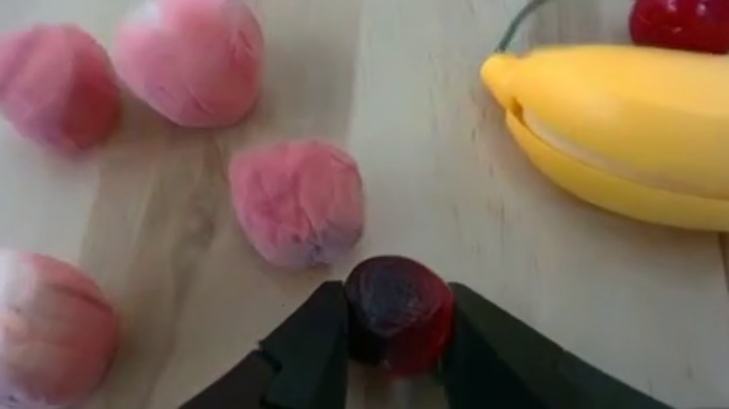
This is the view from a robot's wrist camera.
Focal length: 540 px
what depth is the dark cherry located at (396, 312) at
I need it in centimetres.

9.4 centimetres, roughly.

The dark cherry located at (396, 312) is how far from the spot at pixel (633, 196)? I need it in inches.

About 2.1 inches.

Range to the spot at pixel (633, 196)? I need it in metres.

About 0.108 metres from the camera.

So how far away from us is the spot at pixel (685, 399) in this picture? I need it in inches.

Its depth is about 4.2 inches.

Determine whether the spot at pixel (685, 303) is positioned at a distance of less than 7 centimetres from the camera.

no

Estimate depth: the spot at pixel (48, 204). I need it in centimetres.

Around 12.1 centimetres.

